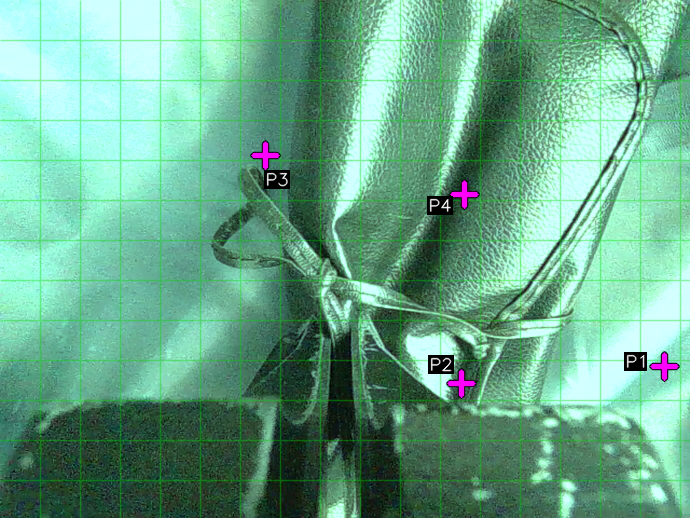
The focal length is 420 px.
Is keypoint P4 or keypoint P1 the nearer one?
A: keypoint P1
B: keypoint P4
B: keypoint P4
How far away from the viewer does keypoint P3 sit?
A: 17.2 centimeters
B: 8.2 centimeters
A: 17.2 centimeters
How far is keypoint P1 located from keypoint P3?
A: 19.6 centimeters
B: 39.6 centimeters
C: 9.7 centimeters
A: 19.6 centimeters
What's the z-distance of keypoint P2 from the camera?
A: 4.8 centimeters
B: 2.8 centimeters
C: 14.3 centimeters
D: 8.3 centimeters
C: 14.3 centimeters
